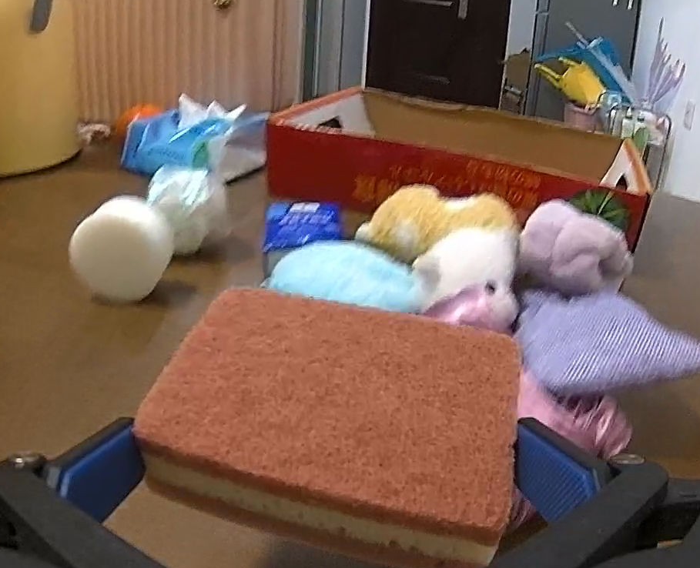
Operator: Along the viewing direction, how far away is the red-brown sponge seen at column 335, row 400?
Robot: 13.5 centimetres
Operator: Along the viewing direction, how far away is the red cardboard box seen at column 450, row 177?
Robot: 44.7 centimetres
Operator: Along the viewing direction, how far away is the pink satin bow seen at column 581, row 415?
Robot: 21.5 centimetres
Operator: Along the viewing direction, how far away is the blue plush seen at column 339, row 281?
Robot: 31.2 centimetres
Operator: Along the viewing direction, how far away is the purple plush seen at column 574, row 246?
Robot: 32.2 centimetres
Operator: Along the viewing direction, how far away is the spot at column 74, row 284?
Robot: 35.9 centimetres
